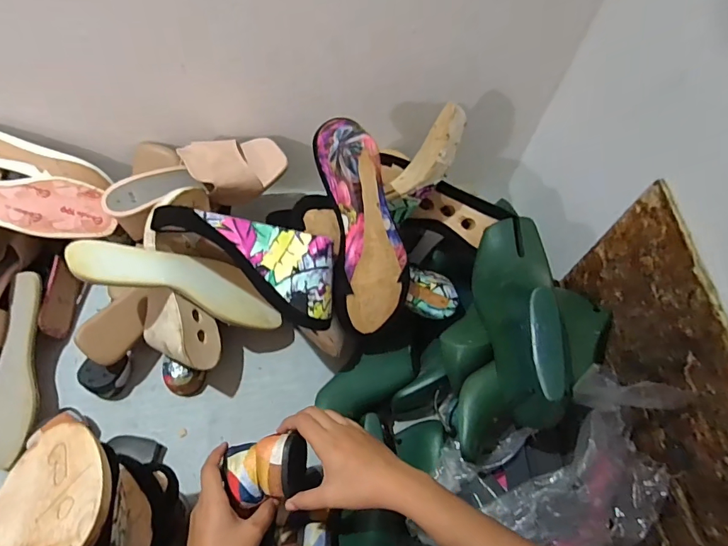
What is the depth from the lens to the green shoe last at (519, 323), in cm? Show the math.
Edges: (494, 224), (550, 427)
Physical size across the view ≈ 21.8 cm
Size in pixels = √((550 - 494)² + (427 - 224)²) = 211 px
Focal length ≈ 440 px
Depth = focal length × physical size / size in pixels = 440 × 21.8 / 211 = 45.5 cm
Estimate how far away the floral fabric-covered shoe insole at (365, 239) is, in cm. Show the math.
Edges: (341, 117), (383, 325)
Physical size across the view ≈ 23.0 cm
Size in pixels = √((383 - 341)² + (325 - 117)²) = 212 px
Depth = focal length × physical size / size in pixels = 440 × 23.0 / 212 = 47.7 cm
